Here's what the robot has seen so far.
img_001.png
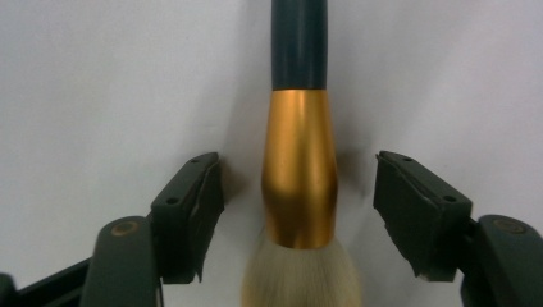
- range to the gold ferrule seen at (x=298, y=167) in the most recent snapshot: 7.7 cm
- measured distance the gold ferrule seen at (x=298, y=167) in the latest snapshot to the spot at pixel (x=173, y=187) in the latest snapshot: 3.3 cm
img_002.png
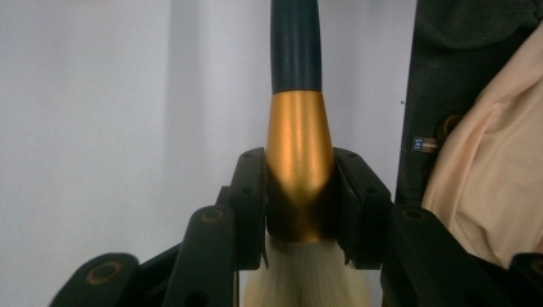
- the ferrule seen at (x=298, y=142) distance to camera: 7.2 cm
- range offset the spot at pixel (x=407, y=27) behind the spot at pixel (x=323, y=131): 10.3 cm
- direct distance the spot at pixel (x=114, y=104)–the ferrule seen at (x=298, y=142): 11.6 cm
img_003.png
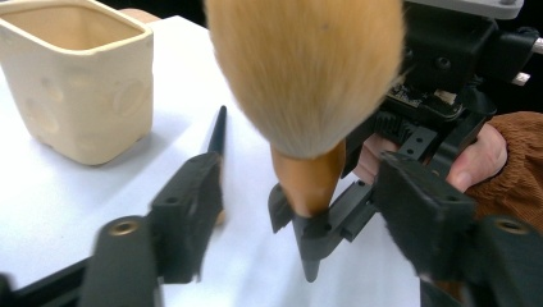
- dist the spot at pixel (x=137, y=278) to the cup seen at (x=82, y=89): 18.5 cm
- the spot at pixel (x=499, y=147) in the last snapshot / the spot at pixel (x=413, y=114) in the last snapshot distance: 7.6 cm
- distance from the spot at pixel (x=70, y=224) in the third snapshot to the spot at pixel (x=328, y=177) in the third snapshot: 20.6 cm
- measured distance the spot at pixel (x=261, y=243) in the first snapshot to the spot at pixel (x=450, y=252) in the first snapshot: 4.7 cm
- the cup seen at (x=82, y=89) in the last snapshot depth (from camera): 18.7 cm
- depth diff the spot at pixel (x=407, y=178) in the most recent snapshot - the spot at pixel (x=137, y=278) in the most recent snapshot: 2.8 cm
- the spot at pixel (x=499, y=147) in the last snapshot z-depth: 17.8 cm
